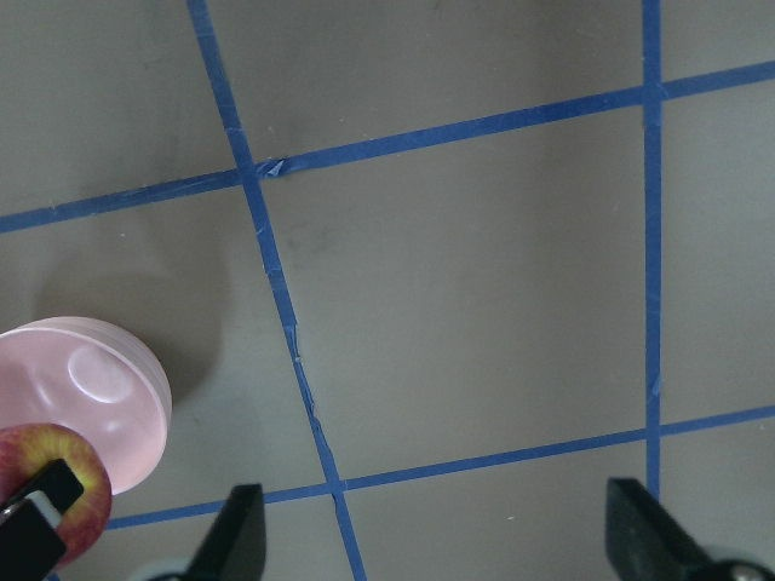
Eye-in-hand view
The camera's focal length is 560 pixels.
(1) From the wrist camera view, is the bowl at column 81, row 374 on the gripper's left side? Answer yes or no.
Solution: Yes
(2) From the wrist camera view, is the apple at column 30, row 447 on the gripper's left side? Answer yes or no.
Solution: Yes
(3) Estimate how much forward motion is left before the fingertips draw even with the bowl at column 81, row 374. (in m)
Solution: 0.207 metres
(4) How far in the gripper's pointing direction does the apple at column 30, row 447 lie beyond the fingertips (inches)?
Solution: 3.6 inches
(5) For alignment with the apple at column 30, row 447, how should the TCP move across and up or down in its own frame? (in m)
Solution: 0.177 metres left, 0.023 metres down
